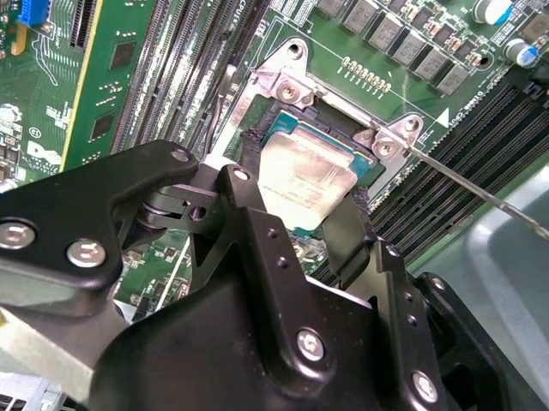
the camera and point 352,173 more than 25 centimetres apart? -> no
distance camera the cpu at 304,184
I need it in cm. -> The cpu at 304,184 lies at roughly 14.6 centimetres from the camera.
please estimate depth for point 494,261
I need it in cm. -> From the viewpoint of this photo, point 494,261 is 15.4 centimetres away.
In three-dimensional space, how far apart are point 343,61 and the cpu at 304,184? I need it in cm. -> Point 343,61 and the cpu at 304,184 are 5.1 centimetres apart.
